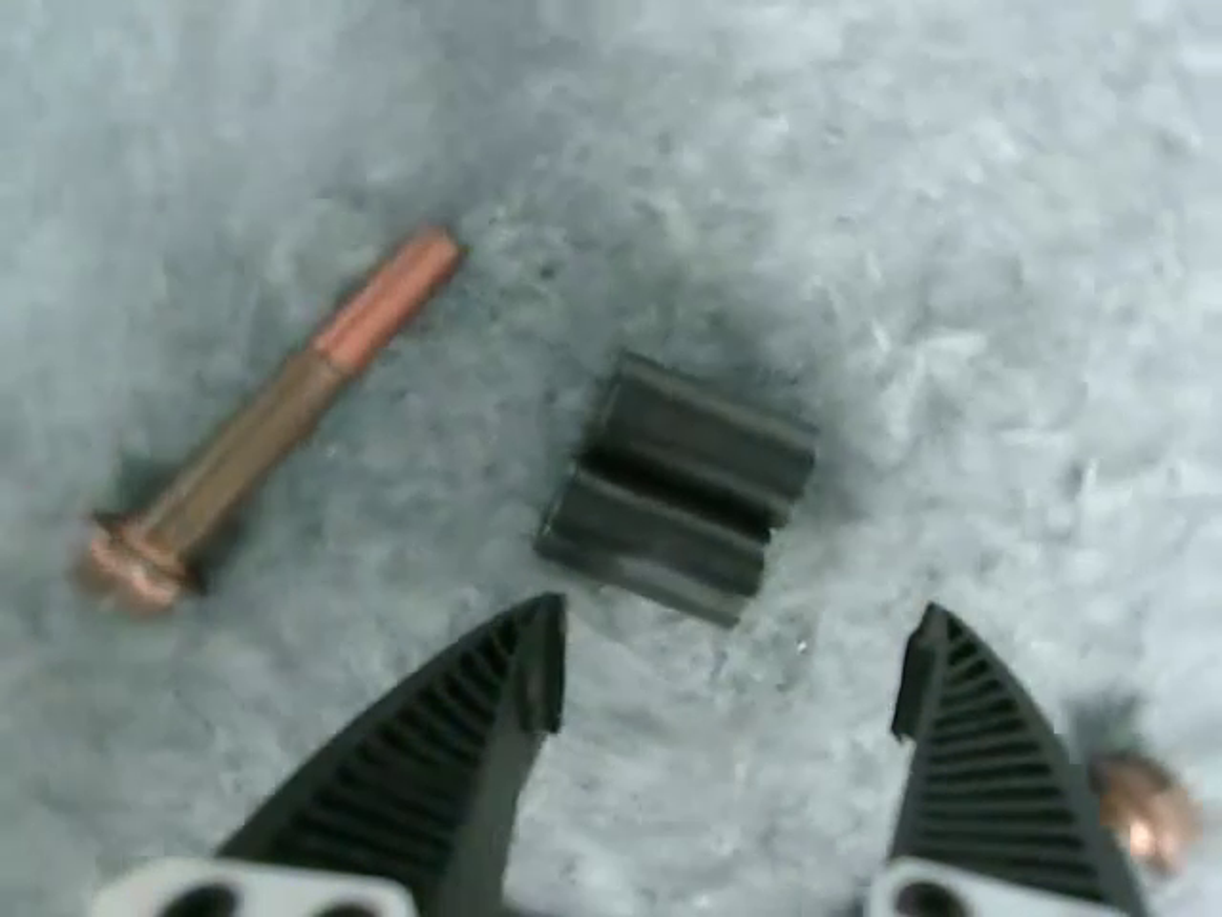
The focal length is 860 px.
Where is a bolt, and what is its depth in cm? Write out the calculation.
Pixel: (270, 430)
Edges: (101, 593), (451, 276)
Span in pixels = √((451 − 101)² + (593 − 276)²) = 472 px
Physical span ≈ 6.8 cm
Distance = focal length × physical span ÷ span in pixels = 860 × 6.8 ÷ 472 = 12.4 cm
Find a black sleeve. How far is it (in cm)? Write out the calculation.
Pixel: (678, 488)
Edges: (637, 593), (718, 391)
Span in pixels = √((718 − 637)² + (593 − 391)²) = 218 px
Physical span ≈ 3.4 cm
Distance = focal length × physical span ÷ span in pixels = 860 × 3.4 ÷ 218 = 13.4 cm
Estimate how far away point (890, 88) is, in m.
0.154
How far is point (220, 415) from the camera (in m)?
0.135
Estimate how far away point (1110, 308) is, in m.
0.153
